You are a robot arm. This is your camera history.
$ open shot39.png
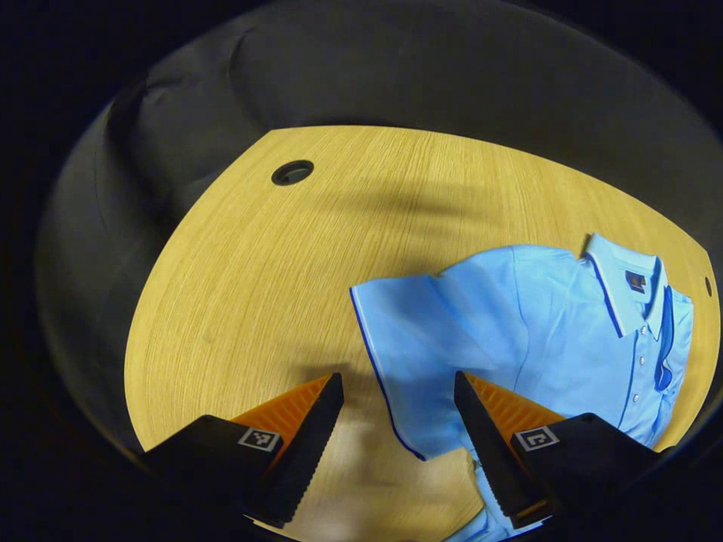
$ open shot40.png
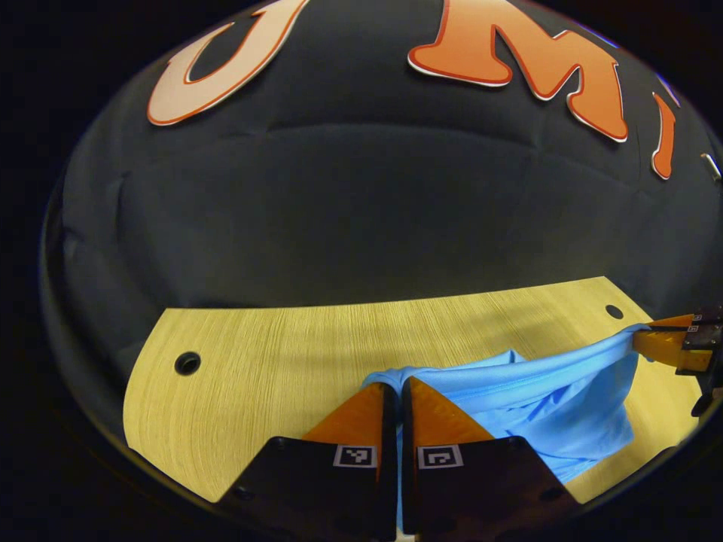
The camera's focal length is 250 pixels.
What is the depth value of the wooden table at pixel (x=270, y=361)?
Roughly 32.2cm
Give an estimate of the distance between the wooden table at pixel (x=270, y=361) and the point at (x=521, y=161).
Roughly 47.6cm
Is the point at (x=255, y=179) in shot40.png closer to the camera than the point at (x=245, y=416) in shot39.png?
Nope
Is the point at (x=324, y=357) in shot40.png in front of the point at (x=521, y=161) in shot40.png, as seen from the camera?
Nope
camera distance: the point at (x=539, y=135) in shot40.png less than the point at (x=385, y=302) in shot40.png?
Yep
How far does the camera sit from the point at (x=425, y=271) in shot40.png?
Roughly 37.1cm
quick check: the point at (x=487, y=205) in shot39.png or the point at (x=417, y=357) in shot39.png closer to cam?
The point at (x=417, y=357) in shot39.png
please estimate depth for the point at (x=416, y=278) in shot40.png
Roughly 38.2cm
